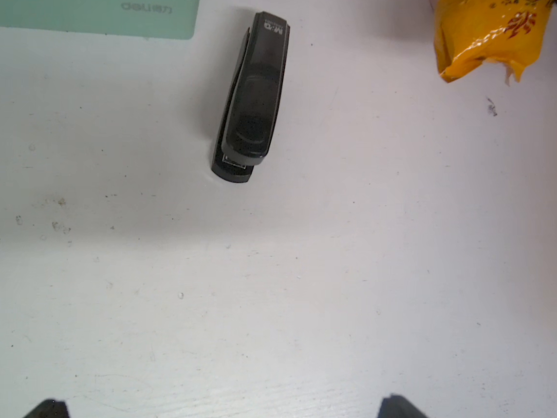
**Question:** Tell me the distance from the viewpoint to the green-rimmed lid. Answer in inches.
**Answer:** Green-rimmed lid not visible.

